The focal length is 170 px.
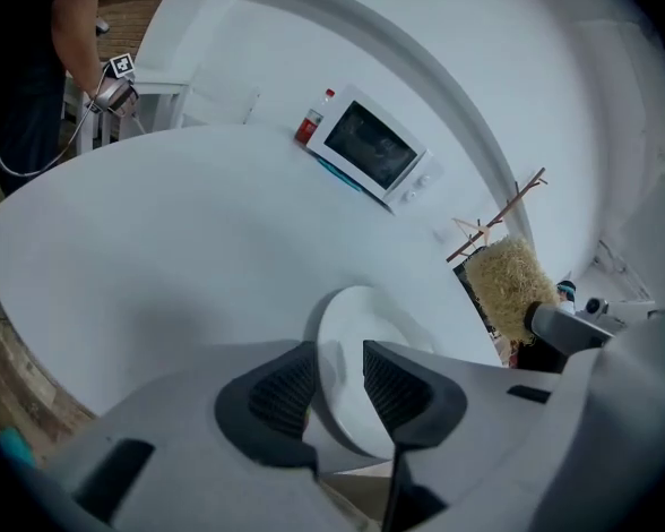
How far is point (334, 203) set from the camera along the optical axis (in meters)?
0.312

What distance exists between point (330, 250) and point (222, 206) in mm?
123

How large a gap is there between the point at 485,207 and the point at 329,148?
1.276m

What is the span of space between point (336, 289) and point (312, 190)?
0.211m

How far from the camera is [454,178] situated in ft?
2.885

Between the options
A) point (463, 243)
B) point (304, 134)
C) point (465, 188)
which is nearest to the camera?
point (304, 134)

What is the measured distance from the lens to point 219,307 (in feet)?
0.296

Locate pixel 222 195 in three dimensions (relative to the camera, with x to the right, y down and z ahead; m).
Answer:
(-0.111, -0.070, 0.147)

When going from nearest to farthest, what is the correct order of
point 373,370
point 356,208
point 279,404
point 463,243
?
point 279,404, point 373,370, point 356,208, point 463,243

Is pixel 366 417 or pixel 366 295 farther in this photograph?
pixel 366 295

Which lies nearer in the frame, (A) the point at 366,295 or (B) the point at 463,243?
(A) the point at 366,295

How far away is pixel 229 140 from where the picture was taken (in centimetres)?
23.5

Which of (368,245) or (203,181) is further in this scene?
(368,245)

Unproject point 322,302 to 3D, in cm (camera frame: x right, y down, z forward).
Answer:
(-0.8, 3.1, 14.1)

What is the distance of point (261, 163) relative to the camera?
0.247 metres

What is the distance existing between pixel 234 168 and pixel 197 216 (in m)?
0.120

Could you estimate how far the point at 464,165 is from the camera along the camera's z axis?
81.9cm

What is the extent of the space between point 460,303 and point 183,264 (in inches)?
23.50

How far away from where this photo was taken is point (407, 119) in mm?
700

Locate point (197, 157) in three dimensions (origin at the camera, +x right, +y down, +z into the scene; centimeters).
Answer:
(-16.9, -13.2, 15.8)

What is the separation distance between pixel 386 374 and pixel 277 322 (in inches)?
2.85

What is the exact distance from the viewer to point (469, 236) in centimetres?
104.1

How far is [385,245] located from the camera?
0.326 m
